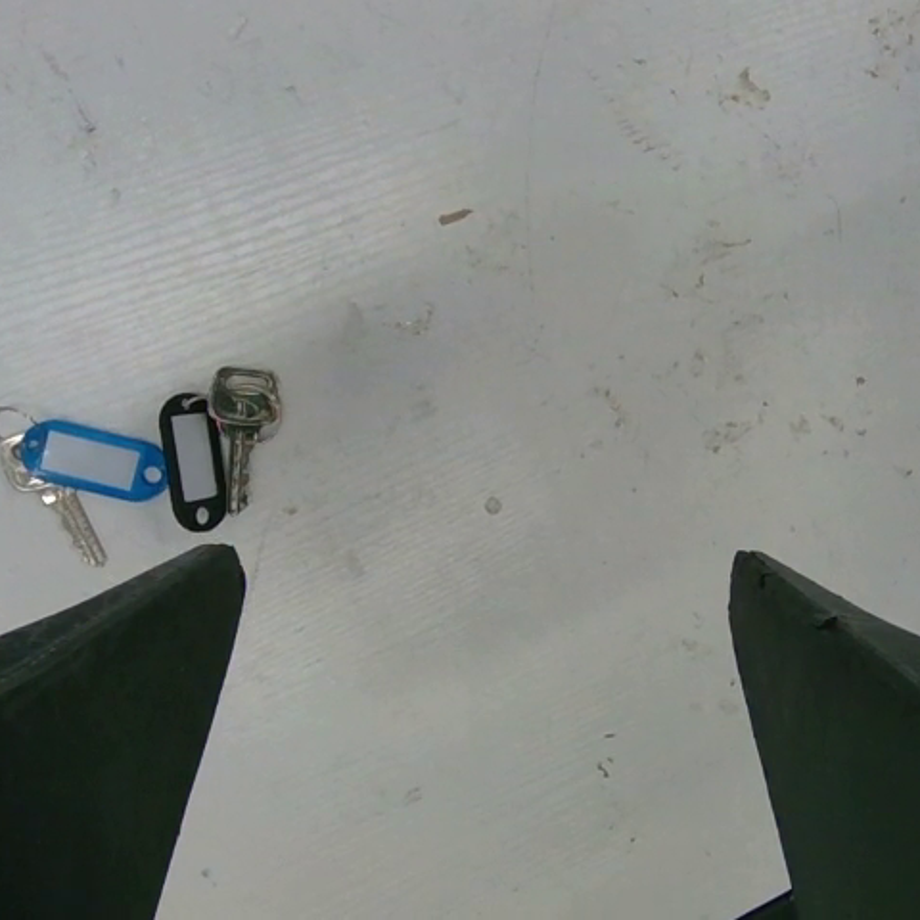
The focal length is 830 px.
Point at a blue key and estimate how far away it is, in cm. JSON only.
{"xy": [83, 459], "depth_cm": 28.9}
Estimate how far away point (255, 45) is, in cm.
27.7
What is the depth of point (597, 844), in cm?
36.9
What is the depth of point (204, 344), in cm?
29.2
